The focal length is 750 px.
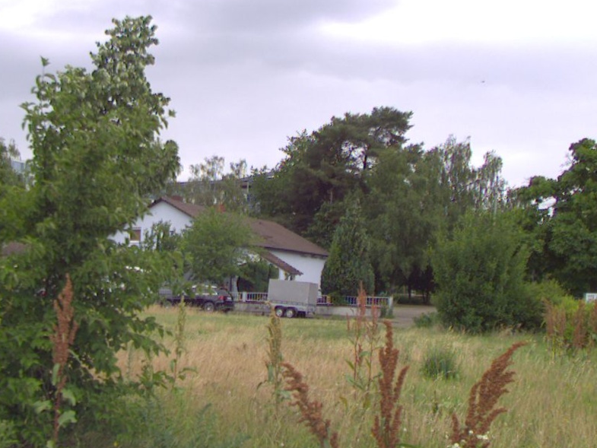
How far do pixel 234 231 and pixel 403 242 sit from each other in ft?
85.4

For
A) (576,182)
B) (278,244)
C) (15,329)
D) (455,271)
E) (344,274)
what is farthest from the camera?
(278,244)

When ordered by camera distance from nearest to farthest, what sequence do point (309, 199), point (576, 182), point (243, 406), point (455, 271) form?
point (243, 406), point (455, 271), point (576, 182), point (309, 199)

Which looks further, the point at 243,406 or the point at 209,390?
the point at 209,390

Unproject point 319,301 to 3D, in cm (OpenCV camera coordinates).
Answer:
(112, 446, 4573)

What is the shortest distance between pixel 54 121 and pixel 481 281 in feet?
68.5

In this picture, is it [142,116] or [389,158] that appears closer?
[142,116]

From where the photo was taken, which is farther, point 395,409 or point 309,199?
point 309,199

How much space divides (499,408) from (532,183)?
1472 inches

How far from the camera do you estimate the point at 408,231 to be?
230 ft

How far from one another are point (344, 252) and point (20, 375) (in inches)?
1615

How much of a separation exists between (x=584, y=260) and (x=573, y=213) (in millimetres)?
2441

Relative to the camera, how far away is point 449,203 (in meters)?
81.9

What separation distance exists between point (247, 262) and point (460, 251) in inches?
1176

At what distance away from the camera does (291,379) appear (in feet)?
26.3

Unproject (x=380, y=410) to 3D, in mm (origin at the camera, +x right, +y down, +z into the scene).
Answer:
(699, 1573, 6739)

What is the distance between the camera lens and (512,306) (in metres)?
22.8

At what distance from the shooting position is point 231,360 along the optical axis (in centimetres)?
1005

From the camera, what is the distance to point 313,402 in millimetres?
7143

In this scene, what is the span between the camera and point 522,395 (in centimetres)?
873

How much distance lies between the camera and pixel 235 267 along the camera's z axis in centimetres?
4782

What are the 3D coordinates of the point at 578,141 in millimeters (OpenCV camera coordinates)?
(14453, -4077, 44145)

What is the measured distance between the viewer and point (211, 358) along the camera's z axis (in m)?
10.4
